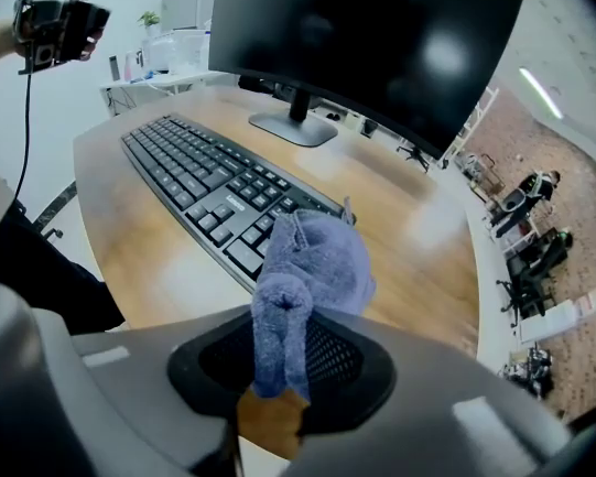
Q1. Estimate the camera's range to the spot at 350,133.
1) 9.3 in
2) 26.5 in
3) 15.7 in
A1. 3

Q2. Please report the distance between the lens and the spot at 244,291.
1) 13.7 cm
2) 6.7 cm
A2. 1

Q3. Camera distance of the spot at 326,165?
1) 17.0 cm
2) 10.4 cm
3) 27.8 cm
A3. 3

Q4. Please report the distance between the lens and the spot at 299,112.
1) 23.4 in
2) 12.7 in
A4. 2

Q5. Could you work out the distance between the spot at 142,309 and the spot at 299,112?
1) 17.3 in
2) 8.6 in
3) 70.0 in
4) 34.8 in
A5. 1

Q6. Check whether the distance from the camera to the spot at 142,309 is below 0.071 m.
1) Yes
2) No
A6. 2

